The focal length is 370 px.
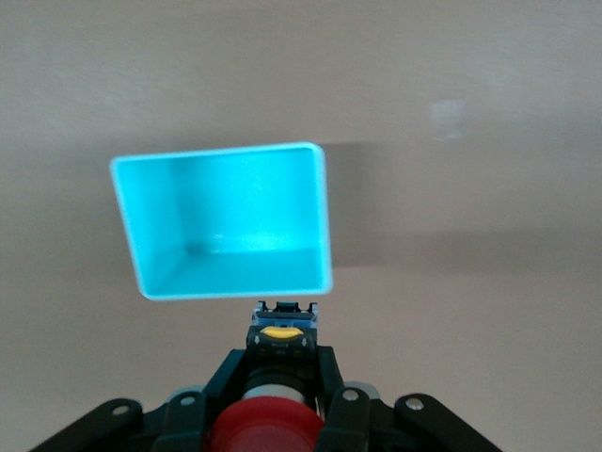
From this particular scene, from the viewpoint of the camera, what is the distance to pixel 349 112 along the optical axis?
295 mm

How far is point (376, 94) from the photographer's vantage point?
289mm

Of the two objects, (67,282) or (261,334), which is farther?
(67,282)

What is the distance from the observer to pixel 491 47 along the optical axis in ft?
0.898

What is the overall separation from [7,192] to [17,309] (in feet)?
0.409

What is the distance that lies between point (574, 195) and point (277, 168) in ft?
0.822

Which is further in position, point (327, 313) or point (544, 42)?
point (327, 313)

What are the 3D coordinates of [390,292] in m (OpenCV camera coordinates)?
(0.081, 0.058, 0.342)

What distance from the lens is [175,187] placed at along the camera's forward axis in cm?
32.2

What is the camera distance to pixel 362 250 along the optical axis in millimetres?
330

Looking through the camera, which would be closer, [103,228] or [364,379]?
[103,228]

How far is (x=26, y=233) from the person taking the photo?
13.60 inches

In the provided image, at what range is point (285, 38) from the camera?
0.921ft

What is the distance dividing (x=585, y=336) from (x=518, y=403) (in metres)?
0.094

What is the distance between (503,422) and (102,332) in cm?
43.1

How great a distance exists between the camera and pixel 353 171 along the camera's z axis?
1.014 feet

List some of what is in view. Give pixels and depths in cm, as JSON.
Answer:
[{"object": "red button", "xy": [262, 426], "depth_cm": 9.4}]

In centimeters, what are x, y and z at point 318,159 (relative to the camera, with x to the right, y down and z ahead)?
(0.9, -4.6, 23.8)
